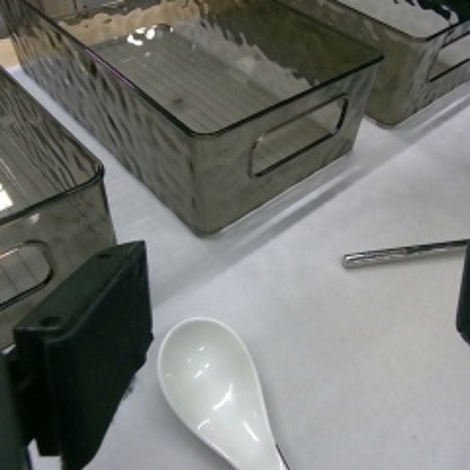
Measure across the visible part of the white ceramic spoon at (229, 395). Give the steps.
True size ≈ 4.0 cm
Opposite edges: (174, 413), (260, 386)
Apparent size = sqrt((260 - 174)^2 + (413 - 386)^2) = 90 px
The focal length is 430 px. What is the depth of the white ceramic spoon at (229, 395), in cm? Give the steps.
Depth = focal length * true size / apparent size = 430 * 4.0 / 90 = 19.1 cm
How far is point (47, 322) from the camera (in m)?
0.07
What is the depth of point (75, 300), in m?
0.07
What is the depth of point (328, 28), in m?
0.29
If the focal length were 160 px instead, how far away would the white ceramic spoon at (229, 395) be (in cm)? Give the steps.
Depth = focal length * true size / apparent size = 160 * 4.0 / 90 = 7.1 cm
